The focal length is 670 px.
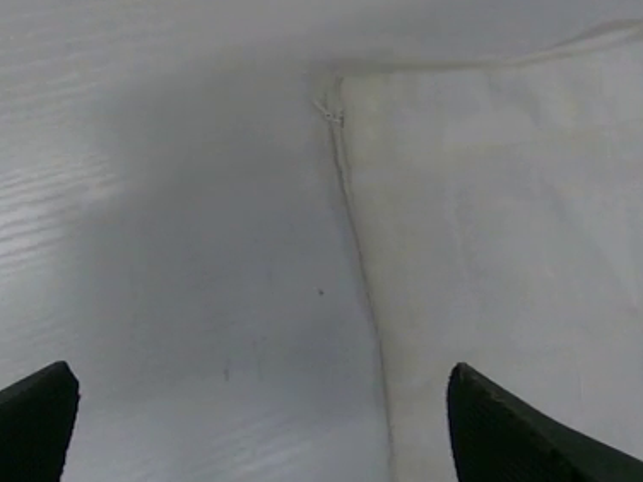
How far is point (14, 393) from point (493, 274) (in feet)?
0.711

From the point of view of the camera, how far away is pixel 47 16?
9.27 inches

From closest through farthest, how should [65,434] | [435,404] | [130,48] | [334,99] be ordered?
[65,434] → [130,48] → [334,99] → [435,404]

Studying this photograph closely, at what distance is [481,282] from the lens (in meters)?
0.290

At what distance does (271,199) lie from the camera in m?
0.263

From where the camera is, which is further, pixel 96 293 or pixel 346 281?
pixel 346 281

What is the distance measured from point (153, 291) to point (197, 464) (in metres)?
0.074

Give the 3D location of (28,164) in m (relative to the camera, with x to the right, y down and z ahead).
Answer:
(-0.105, -0.027, 0.238)

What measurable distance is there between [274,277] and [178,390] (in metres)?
0.059

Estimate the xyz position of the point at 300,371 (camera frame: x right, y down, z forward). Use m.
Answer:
(-0.009, 0.054, 0.273)

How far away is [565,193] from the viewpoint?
29.5cm

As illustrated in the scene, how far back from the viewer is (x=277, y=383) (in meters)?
0.271

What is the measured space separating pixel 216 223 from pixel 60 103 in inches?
2.76

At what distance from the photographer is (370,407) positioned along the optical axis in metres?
0.283

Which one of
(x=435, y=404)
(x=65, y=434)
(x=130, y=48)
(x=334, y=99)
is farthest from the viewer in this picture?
(x=435, y=404)

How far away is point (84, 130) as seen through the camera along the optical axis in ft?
0.794

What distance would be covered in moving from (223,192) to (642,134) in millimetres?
184

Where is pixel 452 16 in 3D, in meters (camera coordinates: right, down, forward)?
(0.051, -0.088, 0.274)

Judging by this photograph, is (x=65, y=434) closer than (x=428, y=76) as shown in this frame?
Yes

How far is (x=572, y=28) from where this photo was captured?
0.946ft

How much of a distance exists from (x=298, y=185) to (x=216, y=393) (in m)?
0.089

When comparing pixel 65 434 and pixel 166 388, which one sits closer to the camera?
pixel 65 434

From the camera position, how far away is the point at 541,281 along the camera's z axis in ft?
0.975
